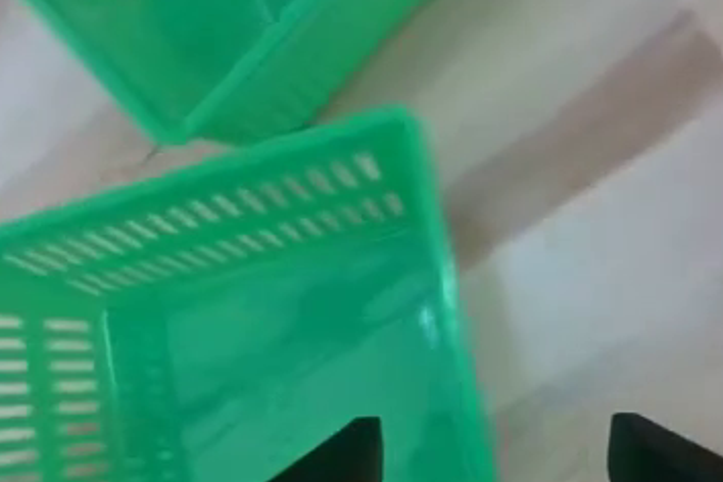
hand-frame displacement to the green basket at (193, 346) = 9.6 cm left, then 3.0 cm down, then 12.2 cm forward
